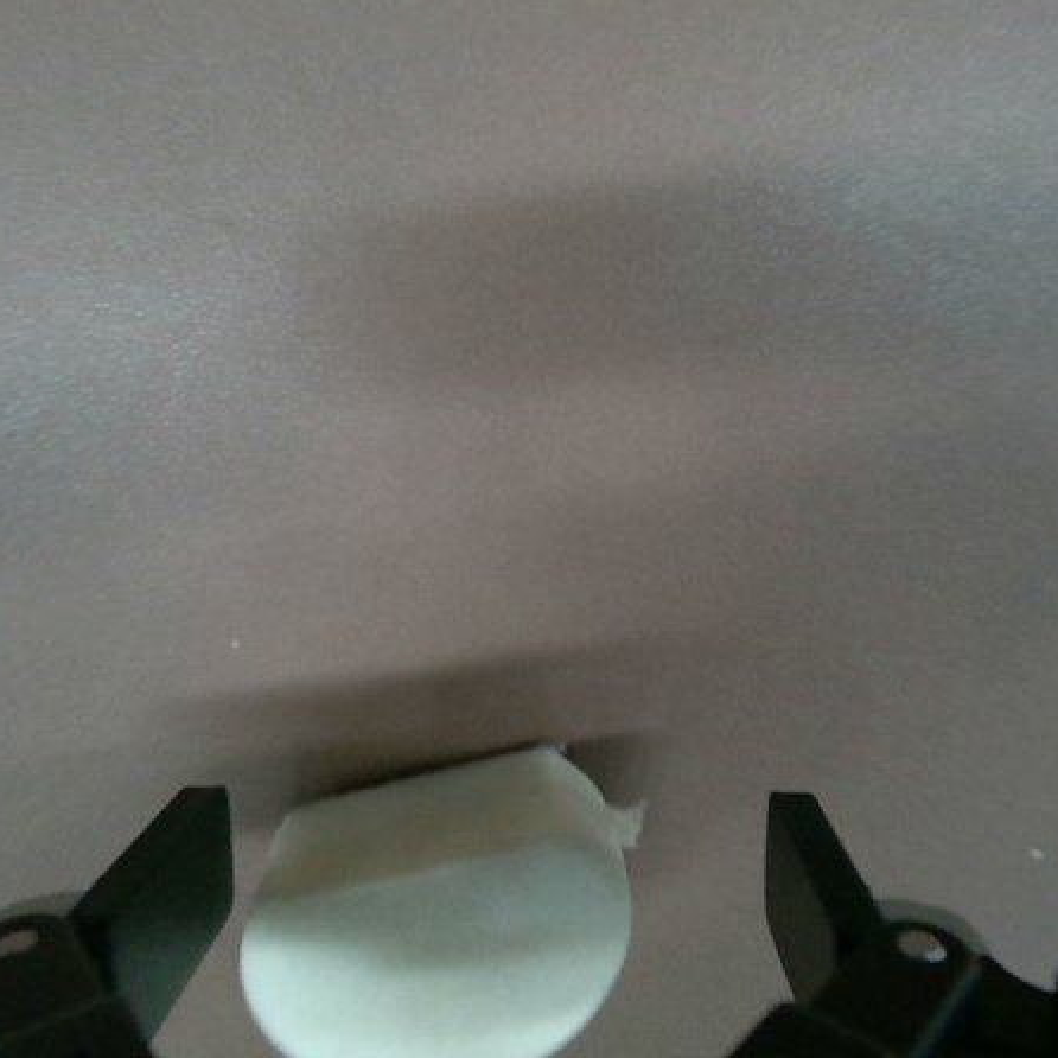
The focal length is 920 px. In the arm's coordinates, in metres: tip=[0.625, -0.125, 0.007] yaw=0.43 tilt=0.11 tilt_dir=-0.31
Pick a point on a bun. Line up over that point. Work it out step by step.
Bun: at (442, 928)
Spot straight below the gripper: (497, 846)
Error right in the image ≈ -0.009 m
Error up in the image ≈ -0.001 m
Image right, in the arm's axes = (cos(yaw), sin(yaw)) = (cos(0.43), sin(0.43)) = (0.909, 0.417)
Image up, in the arm's axes = (-sin(yaw), cos(yaw)) = (-0.417, 0.909)
Move = error right · image right + error up · image up = -0.009 · (0.909, 0.417) + (-0.001) · (-0.417, 0.909) = (-0.008, -0.005) m
Goal = tip + move = (0.625, -0.125) + (-0.008, -0.005) = (0.617, -0.130) m
Length of the move = √((-0.008)² + (-0.005)²) = 0.009 m
Lined up to begin with (within 0.02 m)? 0.009 < 0.02, so yes
